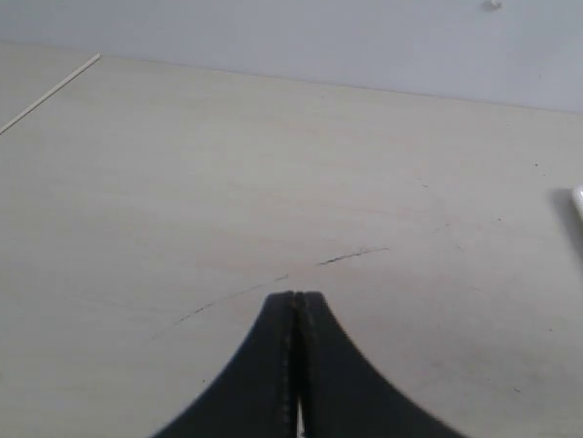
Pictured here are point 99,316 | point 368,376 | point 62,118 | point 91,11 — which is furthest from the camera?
point 91,11

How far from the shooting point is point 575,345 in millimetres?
334

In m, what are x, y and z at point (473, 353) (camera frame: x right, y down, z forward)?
(0.120, 0.088, 0.321)

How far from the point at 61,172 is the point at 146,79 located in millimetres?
230

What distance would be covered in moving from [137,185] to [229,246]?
0.386 feet

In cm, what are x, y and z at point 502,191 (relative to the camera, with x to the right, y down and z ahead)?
(20.8, -2.7, 47.7)

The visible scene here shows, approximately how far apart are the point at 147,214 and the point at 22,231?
3.70 inches

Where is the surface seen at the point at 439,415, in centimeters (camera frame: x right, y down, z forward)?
(8.6, 11.4, 28.5)

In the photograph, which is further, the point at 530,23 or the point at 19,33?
the point at 19,33

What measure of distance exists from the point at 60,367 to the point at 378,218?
27.1 cm

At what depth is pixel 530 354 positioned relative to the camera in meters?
0.324

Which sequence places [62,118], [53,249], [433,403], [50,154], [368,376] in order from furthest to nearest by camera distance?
[62,118], [50,154], [53,249], [433,403], [368,376]

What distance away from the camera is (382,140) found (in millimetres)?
542

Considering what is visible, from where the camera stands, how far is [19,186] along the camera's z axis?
41.9 cm

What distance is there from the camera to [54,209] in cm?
40.0

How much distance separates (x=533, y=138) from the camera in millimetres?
575

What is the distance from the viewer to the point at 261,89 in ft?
2.058

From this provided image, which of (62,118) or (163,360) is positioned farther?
(62,118)

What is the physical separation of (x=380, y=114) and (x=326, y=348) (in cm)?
54.2

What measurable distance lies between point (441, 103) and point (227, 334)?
463mm

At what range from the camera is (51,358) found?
0.957 ft

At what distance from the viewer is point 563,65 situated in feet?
2.003
